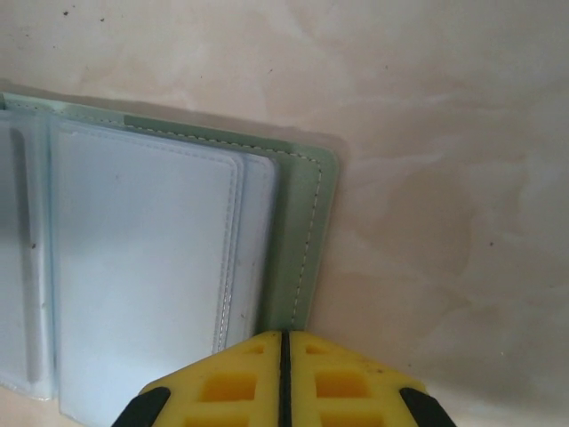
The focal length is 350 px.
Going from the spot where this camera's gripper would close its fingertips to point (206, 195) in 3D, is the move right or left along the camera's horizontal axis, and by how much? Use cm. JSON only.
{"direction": "left", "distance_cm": 2.0}

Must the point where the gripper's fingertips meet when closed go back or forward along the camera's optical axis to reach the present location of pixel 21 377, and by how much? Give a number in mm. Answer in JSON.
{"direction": "forward", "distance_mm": 26}

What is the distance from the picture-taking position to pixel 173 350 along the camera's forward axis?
0.100m

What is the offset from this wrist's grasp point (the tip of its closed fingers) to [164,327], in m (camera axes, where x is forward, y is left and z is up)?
(0.005, 0.034, 0.004)

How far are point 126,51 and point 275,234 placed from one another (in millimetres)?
63

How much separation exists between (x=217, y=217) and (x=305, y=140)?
0.093ft

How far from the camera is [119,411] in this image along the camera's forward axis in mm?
113

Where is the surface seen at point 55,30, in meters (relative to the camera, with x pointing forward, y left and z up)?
(0.098, 0.065, 0.053)

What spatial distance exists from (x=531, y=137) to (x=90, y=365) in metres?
0.136

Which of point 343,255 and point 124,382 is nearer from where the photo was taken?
point 343,255

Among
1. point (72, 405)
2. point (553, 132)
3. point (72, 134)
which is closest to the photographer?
point (553, 132)

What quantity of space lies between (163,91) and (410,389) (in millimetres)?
90

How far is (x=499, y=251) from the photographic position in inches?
3.03

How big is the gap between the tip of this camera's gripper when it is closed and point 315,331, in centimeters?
0.9

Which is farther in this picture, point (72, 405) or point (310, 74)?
point (72, 405)

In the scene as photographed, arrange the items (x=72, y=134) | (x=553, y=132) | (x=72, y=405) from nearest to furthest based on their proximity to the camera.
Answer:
(x=553, y=132) → (x=72, y=134) → (x=72, y=405)

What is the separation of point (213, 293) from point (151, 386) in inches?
1.16

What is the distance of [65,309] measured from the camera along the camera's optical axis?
0.109m

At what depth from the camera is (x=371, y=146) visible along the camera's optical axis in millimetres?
80

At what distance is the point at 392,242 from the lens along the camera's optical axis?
8.3 cm

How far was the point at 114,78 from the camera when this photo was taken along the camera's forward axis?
0.096 metres

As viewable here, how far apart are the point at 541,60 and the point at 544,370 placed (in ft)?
0.221

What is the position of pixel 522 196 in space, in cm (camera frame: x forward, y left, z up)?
(7.3, -5.0, 0.4)

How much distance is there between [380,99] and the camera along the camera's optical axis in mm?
78

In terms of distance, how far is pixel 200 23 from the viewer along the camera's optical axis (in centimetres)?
8.6

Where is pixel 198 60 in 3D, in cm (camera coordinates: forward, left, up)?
(8.8, 2.2, 4.0)
